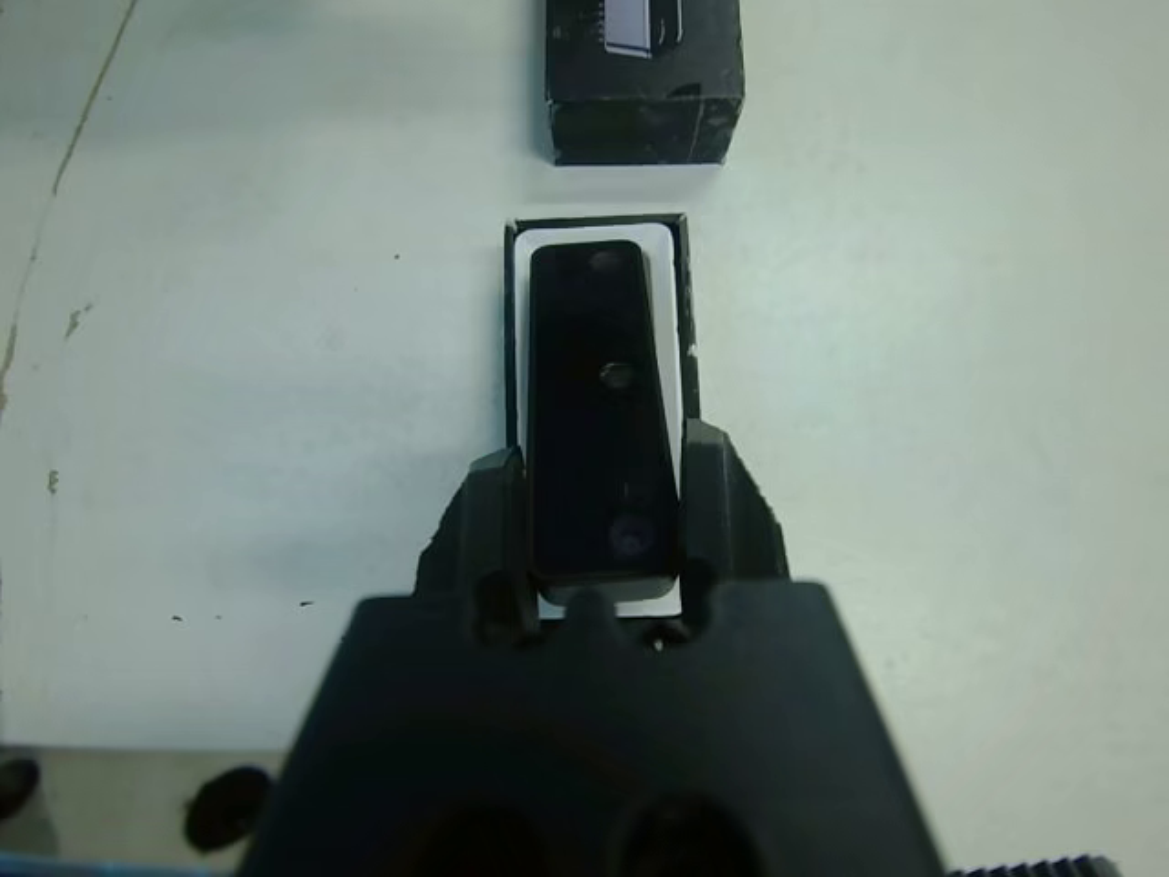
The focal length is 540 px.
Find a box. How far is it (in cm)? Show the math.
Location: (643, 73)
Opposite edges: (547, 82), (744, 82)
Size in the image = 744 - 547 = 197 px
Physical size ≈ 5.3 cm
Depth = focal length · physical size / size in the image = 540 · 5.3 / 197 = 14.5 cm
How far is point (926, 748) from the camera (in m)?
0.15
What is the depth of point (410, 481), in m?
0.16
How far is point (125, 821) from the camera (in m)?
0.14
